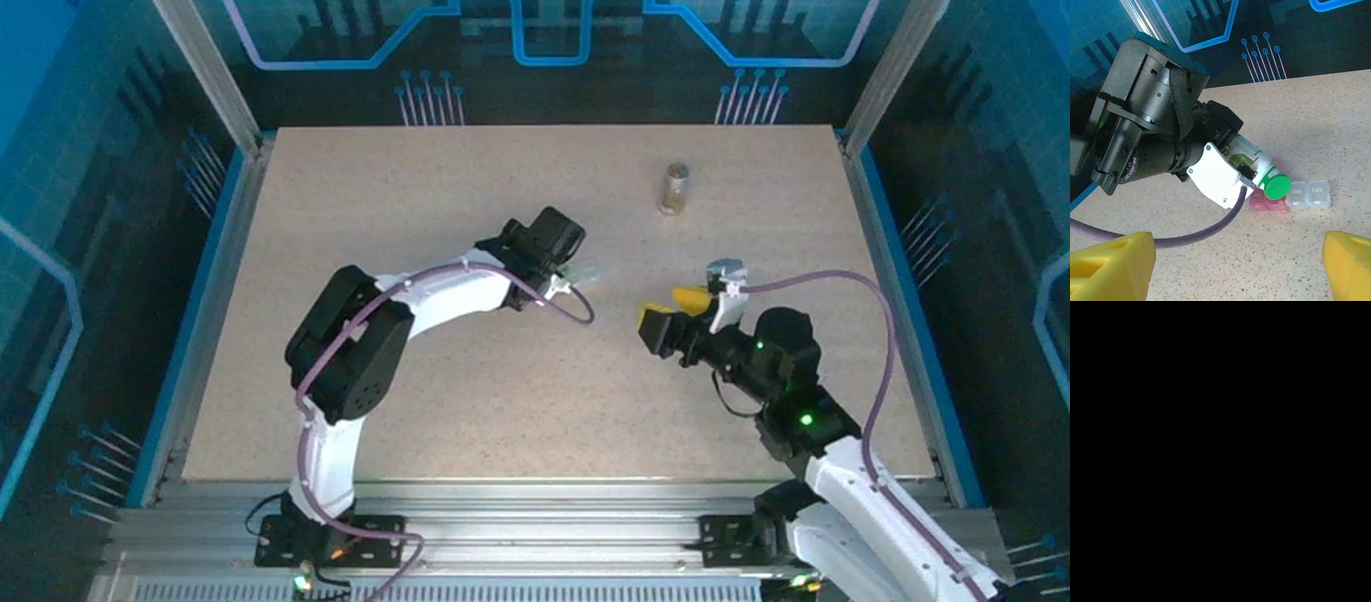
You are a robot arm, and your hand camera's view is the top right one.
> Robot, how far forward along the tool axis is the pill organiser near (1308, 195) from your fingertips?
21 cm
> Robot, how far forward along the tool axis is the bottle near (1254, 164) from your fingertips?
20 cm
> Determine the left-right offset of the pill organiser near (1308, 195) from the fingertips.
right: 10 cm
